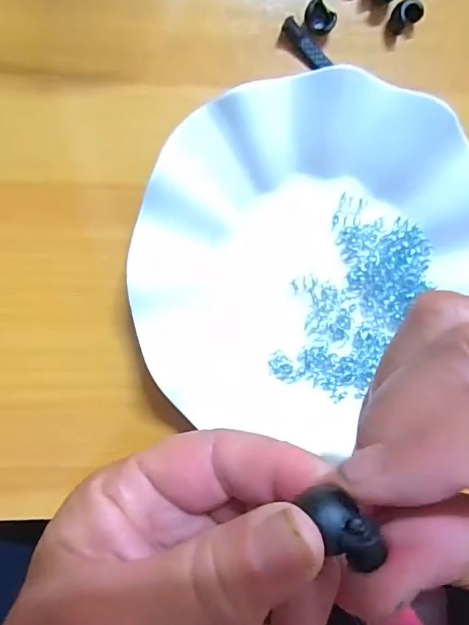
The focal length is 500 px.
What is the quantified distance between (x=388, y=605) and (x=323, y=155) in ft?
0.676

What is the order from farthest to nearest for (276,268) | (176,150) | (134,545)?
(276,268)
(176,150)
(134,545)

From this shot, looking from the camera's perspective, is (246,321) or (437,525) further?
(246,321)

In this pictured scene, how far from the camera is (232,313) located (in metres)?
0.254

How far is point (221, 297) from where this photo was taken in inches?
9.95

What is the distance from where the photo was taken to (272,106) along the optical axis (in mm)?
241

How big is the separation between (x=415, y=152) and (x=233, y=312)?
0.382ft

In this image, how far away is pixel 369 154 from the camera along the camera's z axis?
25.2cm

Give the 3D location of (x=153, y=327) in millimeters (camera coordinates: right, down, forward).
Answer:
(-39, 8, 239)

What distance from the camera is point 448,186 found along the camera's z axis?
0.821 feet

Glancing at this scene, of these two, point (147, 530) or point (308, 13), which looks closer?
point (147, 530)

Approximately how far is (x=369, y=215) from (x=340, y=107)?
0.052m

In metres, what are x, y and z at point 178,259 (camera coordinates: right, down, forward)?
(-0.027, -0.025, 0.243)

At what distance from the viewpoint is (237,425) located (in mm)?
247

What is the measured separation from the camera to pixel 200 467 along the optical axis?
135 millimetres

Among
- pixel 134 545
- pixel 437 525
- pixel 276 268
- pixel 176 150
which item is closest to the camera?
pixel 437 525

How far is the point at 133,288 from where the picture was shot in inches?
9.14

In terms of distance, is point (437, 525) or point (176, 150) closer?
point (437, 525)

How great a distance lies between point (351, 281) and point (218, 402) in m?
0.092

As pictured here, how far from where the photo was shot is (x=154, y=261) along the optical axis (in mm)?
237

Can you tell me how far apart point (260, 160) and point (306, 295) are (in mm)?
69

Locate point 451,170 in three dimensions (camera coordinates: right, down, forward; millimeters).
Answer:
(104, -67, 248)

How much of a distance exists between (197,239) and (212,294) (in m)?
0.027
